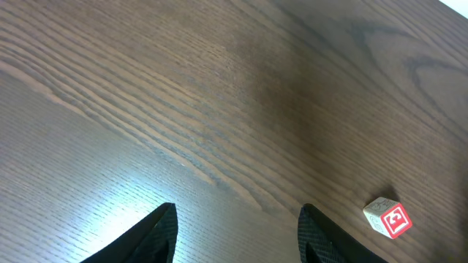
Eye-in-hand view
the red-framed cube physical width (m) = 0.04
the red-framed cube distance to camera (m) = 0.26
